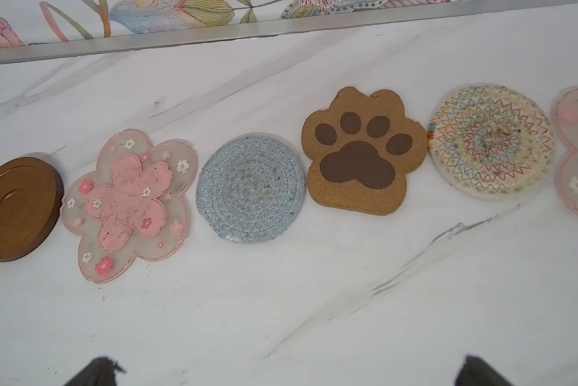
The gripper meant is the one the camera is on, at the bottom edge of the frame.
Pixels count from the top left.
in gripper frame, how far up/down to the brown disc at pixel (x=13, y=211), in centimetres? Down: 11.2 centimetres.
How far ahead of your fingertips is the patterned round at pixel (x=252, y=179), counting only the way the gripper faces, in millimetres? 243 millimetres.
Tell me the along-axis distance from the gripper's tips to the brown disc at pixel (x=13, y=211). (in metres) 0.263 metres.
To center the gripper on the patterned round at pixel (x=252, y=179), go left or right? Left.
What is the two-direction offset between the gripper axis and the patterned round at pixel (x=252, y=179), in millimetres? Left: 27 millimetres and down: 66 millimetres.
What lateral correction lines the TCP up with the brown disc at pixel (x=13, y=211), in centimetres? Left: 28.8 centimetres.
